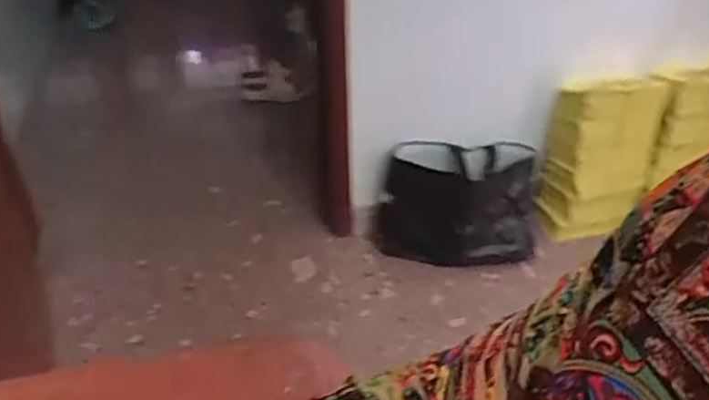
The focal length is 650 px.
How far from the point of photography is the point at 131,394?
1.446 ft

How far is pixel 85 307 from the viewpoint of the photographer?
1.49m

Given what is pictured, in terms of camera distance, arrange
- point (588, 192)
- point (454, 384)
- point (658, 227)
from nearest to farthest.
point (658, 227) → point (454, 384) → point (588, 192)

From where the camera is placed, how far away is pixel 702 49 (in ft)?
4.42

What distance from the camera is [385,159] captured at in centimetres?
149.8

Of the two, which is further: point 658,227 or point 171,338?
point 171,338

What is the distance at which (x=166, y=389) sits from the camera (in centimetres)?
44.7

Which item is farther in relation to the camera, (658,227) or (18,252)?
(18,252)

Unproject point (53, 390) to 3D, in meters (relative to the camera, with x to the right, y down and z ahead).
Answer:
(-0.203, 0.128, 0.441)

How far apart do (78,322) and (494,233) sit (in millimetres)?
981

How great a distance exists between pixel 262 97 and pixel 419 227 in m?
1.07

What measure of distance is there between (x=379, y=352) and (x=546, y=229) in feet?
1.66

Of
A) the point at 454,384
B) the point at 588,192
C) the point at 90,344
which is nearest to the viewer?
the point at 454,384

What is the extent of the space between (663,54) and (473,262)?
61.1 centimetres

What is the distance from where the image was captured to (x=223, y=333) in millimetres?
1508

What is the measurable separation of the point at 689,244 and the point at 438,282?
1315 millimetres

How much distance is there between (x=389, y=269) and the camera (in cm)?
156.6

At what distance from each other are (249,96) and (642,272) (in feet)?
7.45

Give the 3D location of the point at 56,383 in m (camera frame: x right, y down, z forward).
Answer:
(-0.204, 0.125, 0.448)

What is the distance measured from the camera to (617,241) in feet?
0.88

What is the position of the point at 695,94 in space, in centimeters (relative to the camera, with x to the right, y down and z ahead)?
(73.4, -22.7, 138.8)

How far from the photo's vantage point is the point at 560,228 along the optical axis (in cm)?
157.3

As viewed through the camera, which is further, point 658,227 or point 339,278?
point 339,278
